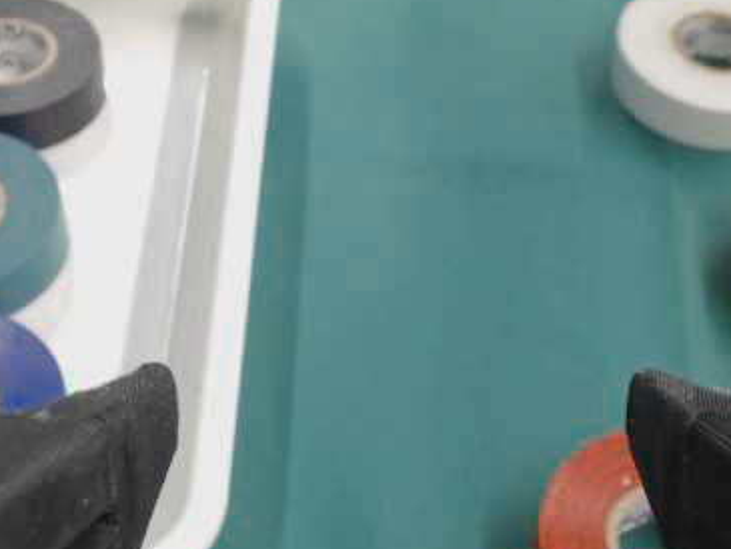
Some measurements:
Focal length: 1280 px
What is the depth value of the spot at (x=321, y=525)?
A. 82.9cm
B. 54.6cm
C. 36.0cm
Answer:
C
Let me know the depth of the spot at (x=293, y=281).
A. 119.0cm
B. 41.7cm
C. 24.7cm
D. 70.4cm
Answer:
B
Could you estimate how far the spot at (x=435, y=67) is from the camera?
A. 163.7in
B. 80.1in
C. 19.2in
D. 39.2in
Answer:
C
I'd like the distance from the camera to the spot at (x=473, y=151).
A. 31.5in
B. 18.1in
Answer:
B
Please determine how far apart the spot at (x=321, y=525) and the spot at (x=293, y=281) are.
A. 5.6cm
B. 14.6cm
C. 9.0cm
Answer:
C
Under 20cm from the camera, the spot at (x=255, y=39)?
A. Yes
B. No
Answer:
B
